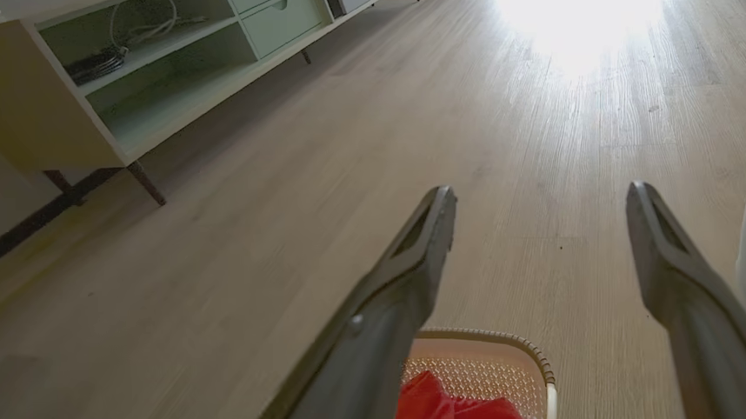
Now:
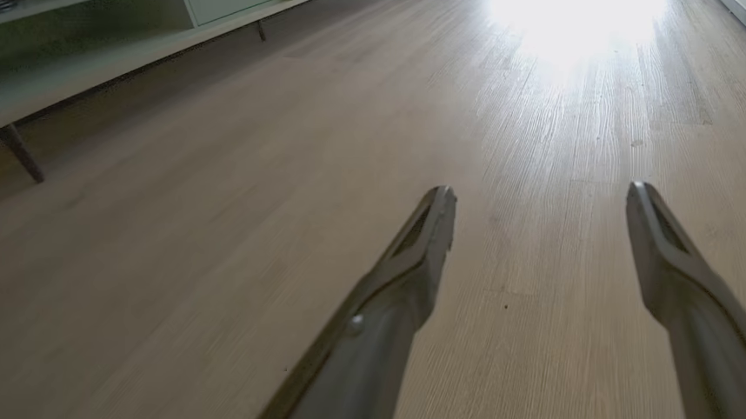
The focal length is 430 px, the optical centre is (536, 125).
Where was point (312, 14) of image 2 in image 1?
[346, 33]
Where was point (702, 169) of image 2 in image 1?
[713, 122]
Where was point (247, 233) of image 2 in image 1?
[344, 221]
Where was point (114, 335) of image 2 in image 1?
[263, 306]
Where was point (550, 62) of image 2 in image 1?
[568, 46]
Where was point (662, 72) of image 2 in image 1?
[672, 41]
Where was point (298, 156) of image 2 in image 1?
[368, 157]
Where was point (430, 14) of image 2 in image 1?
[451, 17]
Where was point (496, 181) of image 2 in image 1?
[536, 155]
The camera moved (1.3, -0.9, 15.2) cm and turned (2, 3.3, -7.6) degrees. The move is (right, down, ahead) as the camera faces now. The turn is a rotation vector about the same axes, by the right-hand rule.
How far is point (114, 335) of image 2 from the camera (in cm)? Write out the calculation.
Match in image 1: (263, 306)
Lens distortion: too large to triangulate
Estimated depth ≈ 57.2 cm
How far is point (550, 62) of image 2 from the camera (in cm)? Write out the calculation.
Match in image 1: (568, 46)
Lens distortion: small
Without the rotation = (568, 46) rotated by (-2, -3.3, 7.6) degrees = (552, 65)
Disparity in y = 65 − 62 = 3 px, too small to triangulate
Estimated depth ≈ 145.1 cm
